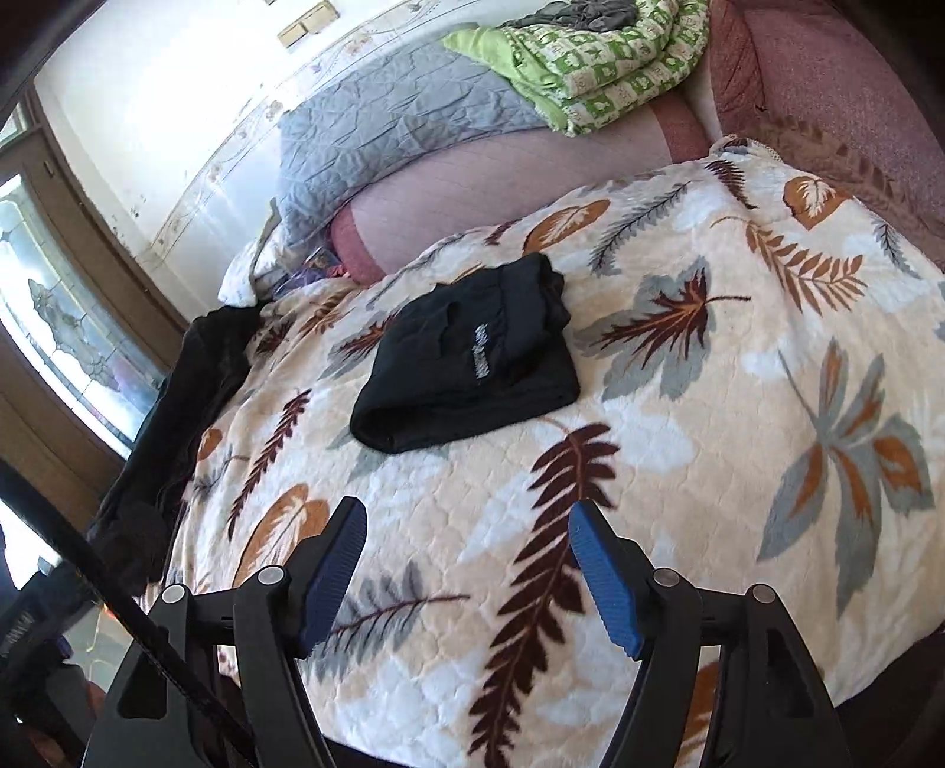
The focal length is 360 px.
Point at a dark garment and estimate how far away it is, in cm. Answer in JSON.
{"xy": [473, 358], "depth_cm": 27.0}
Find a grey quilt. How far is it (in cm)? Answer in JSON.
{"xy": [421, 100], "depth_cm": 45.9}
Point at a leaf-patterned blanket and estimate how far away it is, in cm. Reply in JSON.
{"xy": [756, 425], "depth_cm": 16.1}
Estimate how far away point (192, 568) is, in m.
0.328
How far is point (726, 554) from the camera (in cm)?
13.3
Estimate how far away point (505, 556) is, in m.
0.194
